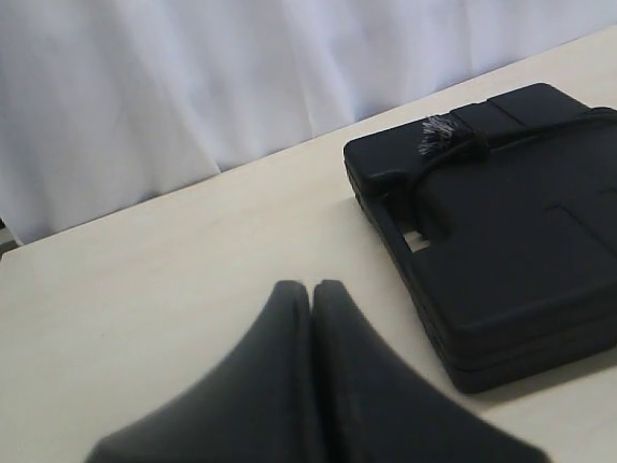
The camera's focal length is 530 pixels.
1. please estimate depth for the case @ (523,237)
Measure in centimetres. Format: JSON
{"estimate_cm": 34.8}
2. How distant is the surface at (260,190) from the case @ (523,237) in centimetres? Format: JSON
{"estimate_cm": 34.8}
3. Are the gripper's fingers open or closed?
The gripper's fingers look closed, with their tips nearly touching.
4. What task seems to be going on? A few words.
Possibly handling a black case
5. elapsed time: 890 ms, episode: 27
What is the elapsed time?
The elapsed time is 890 ms.
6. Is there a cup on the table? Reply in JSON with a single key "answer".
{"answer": "no"}
